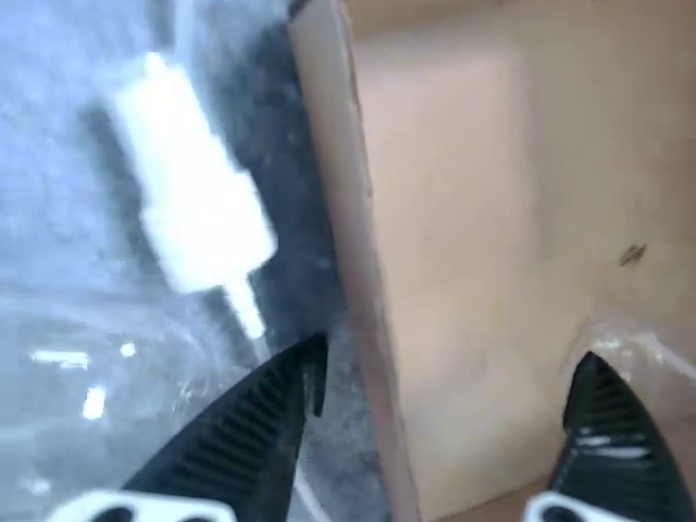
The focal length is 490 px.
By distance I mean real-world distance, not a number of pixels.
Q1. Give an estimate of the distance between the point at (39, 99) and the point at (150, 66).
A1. About 2.2 cm apart.

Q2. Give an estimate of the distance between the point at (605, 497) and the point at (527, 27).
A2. About 10.8 cm apart.

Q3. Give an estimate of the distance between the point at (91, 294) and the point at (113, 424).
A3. About 3.3 cm apart.

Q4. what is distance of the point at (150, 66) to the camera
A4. I'd estimate 10.1 cm.

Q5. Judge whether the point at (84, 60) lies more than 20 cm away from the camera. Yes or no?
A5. No

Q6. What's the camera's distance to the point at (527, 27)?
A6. Around 12.5 cm.

